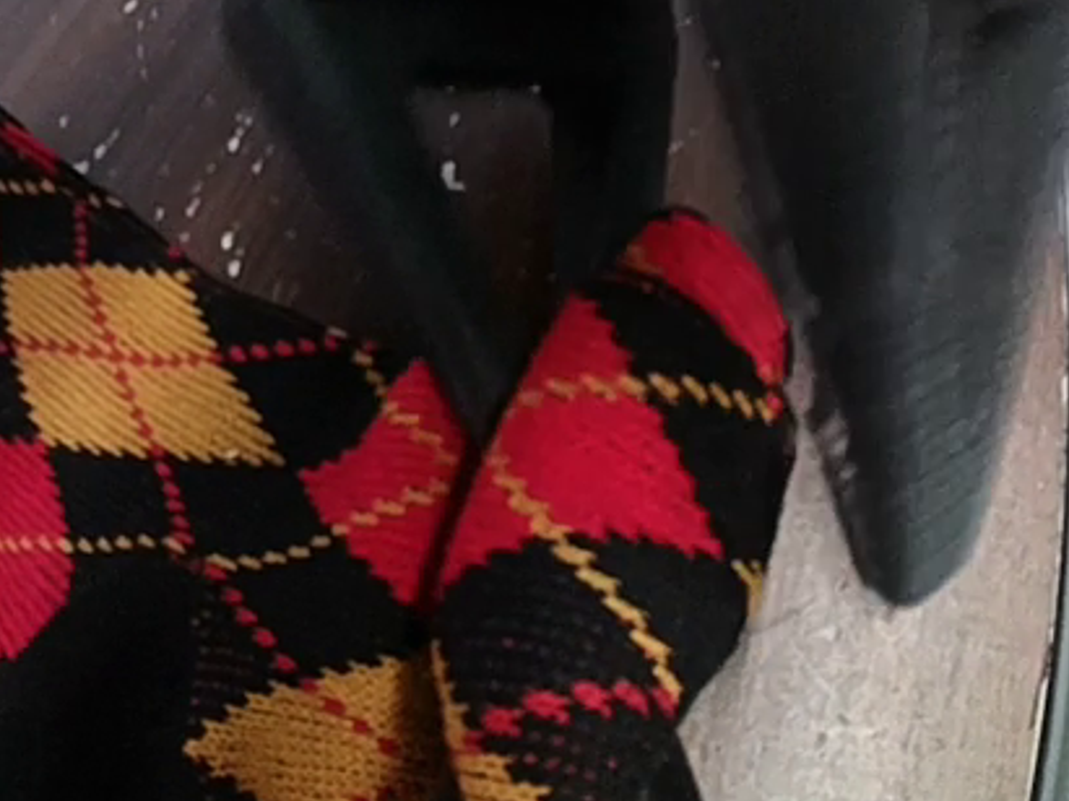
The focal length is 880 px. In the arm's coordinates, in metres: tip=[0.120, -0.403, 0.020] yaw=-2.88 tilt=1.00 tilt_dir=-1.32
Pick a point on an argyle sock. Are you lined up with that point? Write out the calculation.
Argyle sock: at (144, 500)
Spot straight below the gripper: (564, 745)
Error right in the image ≈ -0.054 m
Error up in the image ≈ 0.027 m
Image right, in the arm's axes = (cos(yaw), sin(yaw)) = (cos(-2.88), sin(-2.88)) = (-0.966, -0.259)
Image up, in the arm's axes = (-sin(yaw), cos(yaw)) = (0.259, -0.966)
Move = error right · image right + error up · image up = -0.054 · (-0.966, -0.259) + 0.027 · (0.259, -0.966) = (0.059, -0.012) m
Target = tip + move = (0.120, -0.403) + (0.059, -0.012) = (0.179, -0.415) m
Length of the move = √(0.059² + (-0.012)²) = 0.060 m
Lined up (within 0.02 m)? 0.060 ≥ 0.02, so no
